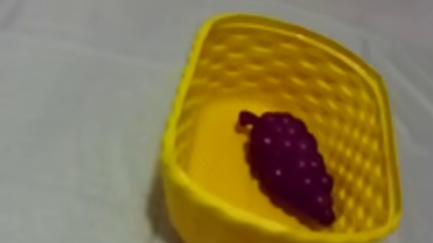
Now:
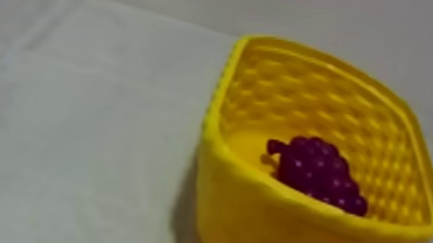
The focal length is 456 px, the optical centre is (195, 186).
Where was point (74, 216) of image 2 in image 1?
[59, 213]
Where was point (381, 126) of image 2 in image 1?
[353, 94]
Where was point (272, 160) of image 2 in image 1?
[245, 130]
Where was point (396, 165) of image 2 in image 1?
[365, 138]
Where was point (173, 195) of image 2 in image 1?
[149, 178]
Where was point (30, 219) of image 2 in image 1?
[21, 220]
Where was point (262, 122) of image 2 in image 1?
[235, 89]
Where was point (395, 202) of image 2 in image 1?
[361, 179]
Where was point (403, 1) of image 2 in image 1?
out of view
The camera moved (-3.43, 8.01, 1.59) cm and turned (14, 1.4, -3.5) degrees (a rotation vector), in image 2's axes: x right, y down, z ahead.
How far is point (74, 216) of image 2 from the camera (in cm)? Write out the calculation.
Match in image 1: (59, 213)
Lens distortion: small
With the camera's turn undone = (59, 213) rotated by (-14, -1.4, 3.5) degrees = (35, 320)
Disparity in y = 320 - 216 = 104 px
Pixels from centre = 320 - 186 = 134 px
Depth = (focal length * move down - pixels from centre * move ahead) / disparity = (456 * 8.01 - 134 * 1.59) / 104 = (3652.56 - 213.06) / 104 = 3439.5 / 104 = 33.1 cm
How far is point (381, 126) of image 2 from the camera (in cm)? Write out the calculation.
Match in image 1: (353, 94)
Lens distortion: too large to triangulate
Estimated depth ≈ 40.9 cm
